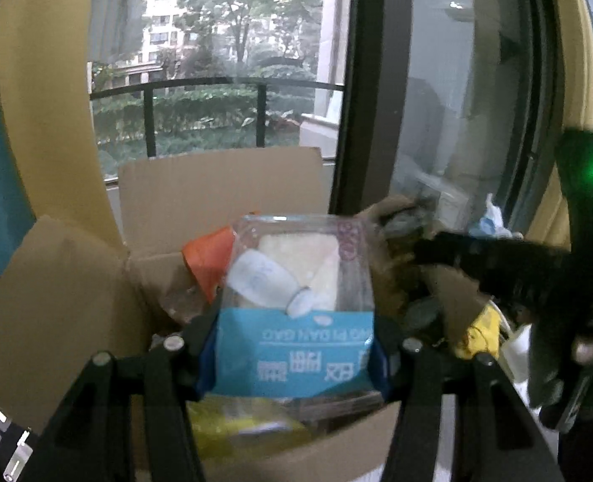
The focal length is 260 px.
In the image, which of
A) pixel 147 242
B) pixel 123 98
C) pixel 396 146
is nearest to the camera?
pixel 147 242

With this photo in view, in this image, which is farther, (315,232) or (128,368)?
(315,232)

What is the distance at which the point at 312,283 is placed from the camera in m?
0.100

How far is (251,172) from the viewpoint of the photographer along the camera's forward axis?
0.306m

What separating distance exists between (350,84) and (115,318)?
409mm

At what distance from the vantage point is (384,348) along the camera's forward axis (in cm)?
8.1

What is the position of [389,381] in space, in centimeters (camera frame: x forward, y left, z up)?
(6.8, -2.9, -4.4)

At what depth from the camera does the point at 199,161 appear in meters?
0.280

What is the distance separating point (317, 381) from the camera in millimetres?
83

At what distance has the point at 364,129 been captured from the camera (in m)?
0.332

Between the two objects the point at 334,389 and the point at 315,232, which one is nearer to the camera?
the point at 334,389

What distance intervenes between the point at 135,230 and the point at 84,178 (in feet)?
0.334

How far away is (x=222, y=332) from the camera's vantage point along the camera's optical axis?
0.290 ft

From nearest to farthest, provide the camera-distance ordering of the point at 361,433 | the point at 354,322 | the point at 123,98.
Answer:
the point at 354,322 → the point at 361,433 → the point at 123,98

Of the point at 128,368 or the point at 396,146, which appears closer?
the point at 128,368

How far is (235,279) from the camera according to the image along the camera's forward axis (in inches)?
3.88

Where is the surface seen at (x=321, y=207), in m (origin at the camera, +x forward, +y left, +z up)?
(0.353, -0.035, 0.047)

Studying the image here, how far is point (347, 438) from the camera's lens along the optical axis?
14.0cm

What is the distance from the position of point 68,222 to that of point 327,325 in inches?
10.01

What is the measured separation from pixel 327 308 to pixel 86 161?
223mm

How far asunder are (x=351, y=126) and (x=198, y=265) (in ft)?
0.935

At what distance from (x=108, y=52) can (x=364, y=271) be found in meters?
1.178

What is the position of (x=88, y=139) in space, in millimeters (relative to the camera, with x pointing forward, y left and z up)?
(148, 171, 82)
